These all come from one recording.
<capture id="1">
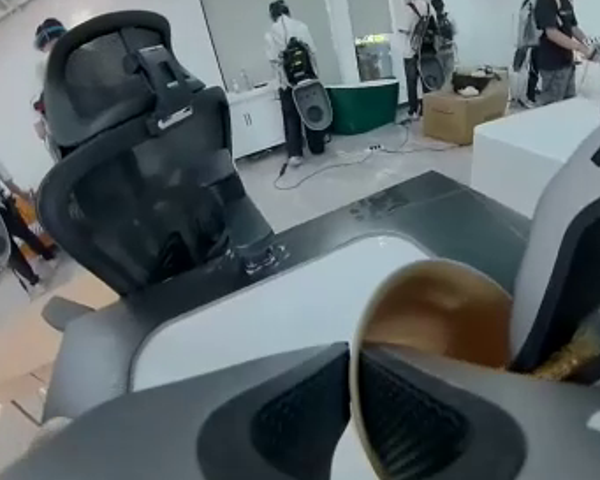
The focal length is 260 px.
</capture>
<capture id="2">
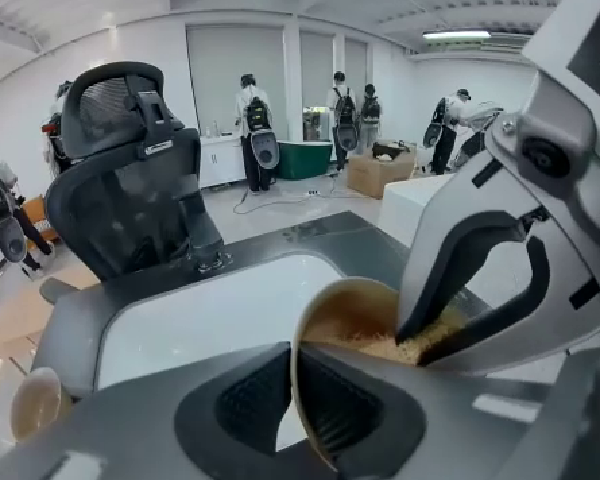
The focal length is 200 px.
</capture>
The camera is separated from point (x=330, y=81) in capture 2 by 314 cm.
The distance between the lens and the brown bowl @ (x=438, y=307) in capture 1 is 14 cm.
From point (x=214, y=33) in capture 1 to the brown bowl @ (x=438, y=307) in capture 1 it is 356 cm.
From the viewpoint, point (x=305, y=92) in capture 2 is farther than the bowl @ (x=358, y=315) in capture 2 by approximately 294 cm.
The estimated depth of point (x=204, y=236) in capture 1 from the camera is 70 cm.
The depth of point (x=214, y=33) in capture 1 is 255 cm.
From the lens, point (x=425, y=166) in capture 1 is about 205 cm away.
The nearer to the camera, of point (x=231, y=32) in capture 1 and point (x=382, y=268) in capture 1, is point (x=382, y=268) in capture 1.
